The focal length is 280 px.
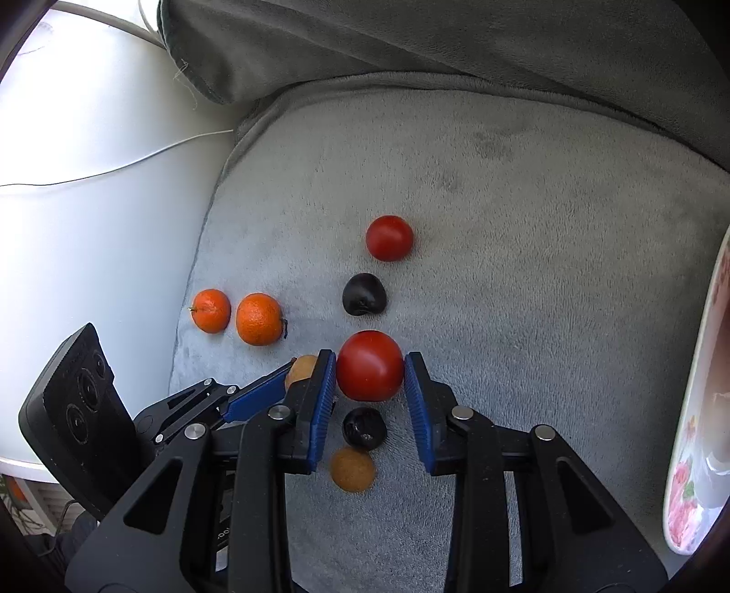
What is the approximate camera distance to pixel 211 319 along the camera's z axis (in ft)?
0.722

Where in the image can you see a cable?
[91,176]

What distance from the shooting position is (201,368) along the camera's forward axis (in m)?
0.251

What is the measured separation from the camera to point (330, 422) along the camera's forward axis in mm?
157

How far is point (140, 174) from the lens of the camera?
0.220 m

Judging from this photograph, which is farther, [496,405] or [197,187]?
[197,187]

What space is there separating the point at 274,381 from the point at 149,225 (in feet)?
0.840

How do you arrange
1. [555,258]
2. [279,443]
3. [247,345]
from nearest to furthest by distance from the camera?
[279,443]
[555,258]
[247,345]

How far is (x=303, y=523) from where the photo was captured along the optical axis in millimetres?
153

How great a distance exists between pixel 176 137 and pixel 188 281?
0.182 meters

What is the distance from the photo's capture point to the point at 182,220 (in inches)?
11.18

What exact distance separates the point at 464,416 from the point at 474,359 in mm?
48

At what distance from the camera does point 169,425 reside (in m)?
0.131

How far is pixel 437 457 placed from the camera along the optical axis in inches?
2.58

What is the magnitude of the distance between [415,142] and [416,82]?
58 mm

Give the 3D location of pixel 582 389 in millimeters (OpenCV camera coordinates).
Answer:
(94, 44, 90)

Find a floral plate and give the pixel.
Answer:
(698, 411)

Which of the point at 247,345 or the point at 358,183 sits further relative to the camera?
the point at 247,345

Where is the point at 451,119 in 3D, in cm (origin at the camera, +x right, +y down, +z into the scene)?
(5.2, -10.4, 14.5)

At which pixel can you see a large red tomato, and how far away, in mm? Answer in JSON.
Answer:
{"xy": [370, 365], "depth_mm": 118}
